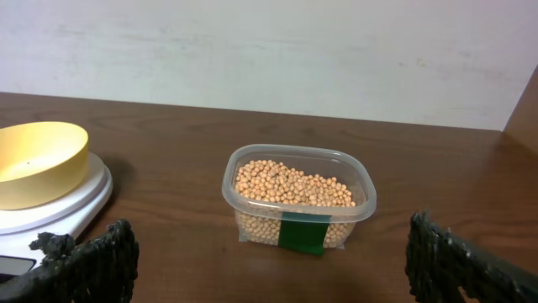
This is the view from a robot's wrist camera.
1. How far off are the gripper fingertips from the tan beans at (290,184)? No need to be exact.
21 centimeters
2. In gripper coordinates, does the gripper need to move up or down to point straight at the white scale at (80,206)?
down
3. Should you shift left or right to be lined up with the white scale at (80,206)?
left
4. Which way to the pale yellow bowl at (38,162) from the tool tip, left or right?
left
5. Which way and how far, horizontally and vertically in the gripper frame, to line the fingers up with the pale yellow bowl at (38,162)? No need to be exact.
left by 28 centimeters, down by 8 centimeters
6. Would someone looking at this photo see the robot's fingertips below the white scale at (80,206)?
yes
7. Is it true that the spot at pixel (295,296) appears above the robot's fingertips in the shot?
no
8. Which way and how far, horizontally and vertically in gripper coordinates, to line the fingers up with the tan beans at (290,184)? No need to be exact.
right by 2 centimeters, down by 9 centimeters
